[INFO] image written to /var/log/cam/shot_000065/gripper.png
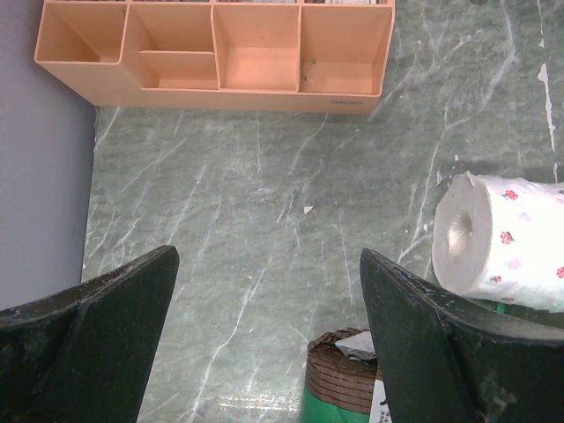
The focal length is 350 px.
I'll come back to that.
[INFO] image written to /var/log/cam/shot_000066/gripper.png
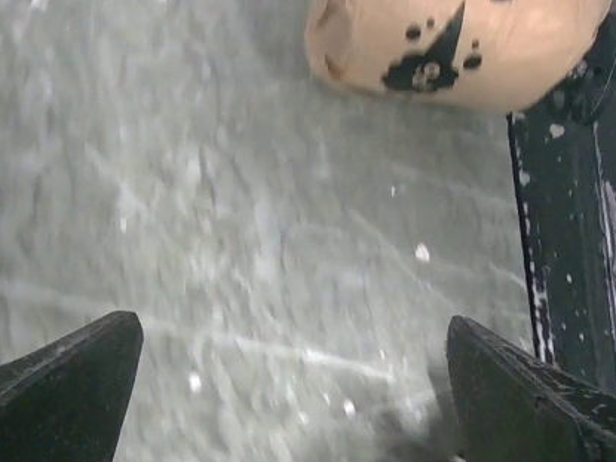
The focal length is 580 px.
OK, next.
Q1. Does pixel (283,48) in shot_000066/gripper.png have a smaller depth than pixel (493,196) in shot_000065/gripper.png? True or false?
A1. False

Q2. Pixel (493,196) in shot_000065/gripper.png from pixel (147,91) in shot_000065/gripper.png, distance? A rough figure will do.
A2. 34 cm

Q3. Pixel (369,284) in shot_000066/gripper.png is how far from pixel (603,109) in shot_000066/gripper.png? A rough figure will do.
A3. 19 cm

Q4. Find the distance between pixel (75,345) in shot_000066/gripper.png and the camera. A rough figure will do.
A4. 12 cm

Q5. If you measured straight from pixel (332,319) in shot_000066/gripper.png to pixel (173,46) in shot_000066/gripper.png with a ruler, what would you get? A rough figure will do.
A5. 18 cm

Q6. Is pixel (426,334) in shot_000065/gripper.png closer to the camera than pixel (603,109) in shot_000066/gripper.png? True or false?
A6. True

